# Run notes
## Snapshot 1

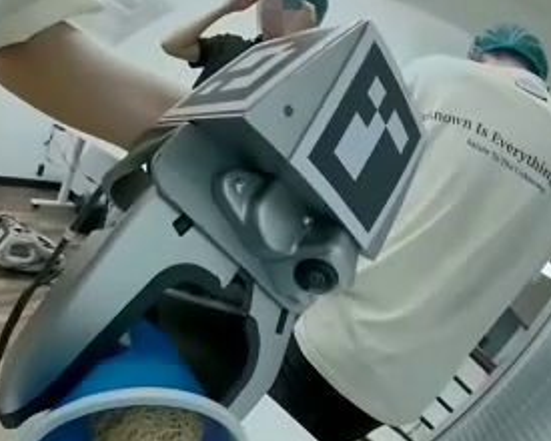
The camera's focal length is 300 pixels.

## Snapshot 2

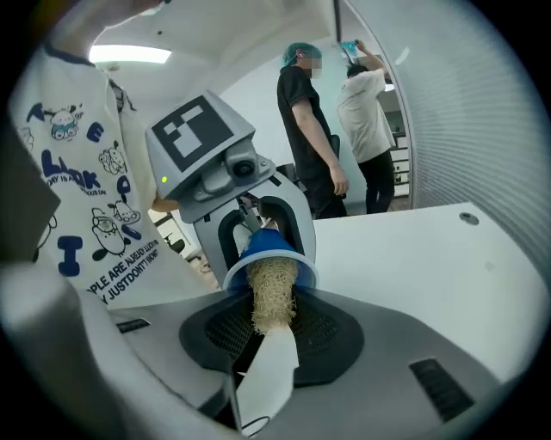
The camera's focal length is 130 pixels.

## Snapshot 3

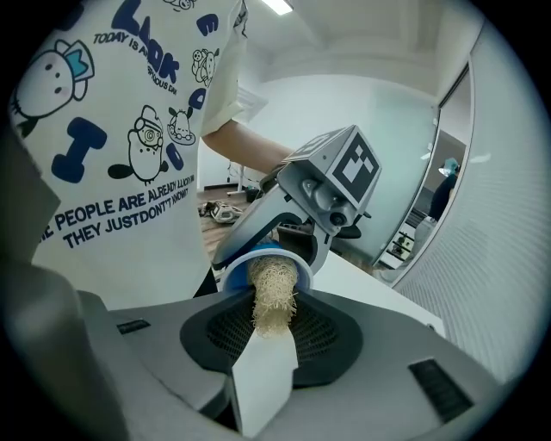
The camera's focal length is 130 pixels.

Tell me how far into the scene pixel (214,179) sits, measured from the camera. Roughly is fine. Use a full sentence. Relative to the camera, pixel (214,179) sits at a depth of 247 cm.
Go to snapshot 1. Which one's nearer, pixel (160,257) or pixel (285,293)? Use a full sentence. Comparing how far pixel (160,257) and pixel (285,293) are from the camera, the nearer is pixel (160,257).
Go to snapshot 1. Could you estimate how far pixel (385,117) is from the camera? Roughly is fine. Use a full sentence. Pixel (385,117) lies at roughly 12 cm from the camera.
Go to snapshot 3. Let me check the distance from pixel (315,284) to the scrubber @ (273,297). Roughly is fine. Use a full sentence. The actual distance between pixel (315,284) and the scrubber @ (273,297) is close to 25 cm.
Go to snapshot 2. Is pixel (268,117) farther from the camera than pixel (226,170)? yes
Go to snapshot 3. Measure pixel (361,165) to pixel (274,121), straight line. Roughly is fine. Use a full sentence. Taking depth into account, pixel (361,165) and pixel (274,121) are 247 cm apart.
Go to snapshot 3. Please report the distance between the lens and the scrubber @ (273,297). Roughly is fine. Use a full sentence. The distance between the camera and the scrubber @ (273,297) comes out to 8 cm.
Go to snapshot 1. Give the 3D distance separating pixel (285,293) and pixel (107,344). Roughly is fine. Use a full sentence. Pixel (107,344) lies at a distance from pixel (285,293) of about 8 cm.
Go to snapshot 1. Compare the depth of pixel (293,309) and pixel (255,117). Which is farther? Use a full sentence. Of pixel (293,309) and pixel (255,117), the more remote from the camera is pixel (293,309).
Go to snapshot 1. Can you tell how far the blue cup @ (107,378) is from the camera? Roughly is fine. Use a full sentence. Along the camera's viewing axis, the blue cup @ (107,378) is 8 cm out.
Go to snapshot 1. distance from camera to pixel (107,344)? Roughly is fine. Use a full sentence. The distance between the camera and pixel (107,344) comes out to 8 cm.
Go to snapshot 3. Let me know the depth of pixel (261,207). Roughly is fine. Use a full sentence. The picture puts pixel (261,207) at a depth of 11 cm.
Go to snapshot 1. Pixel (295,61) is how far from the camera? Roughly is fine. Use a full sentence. The distance from the camera to pixel (295,61) is 10 cm.
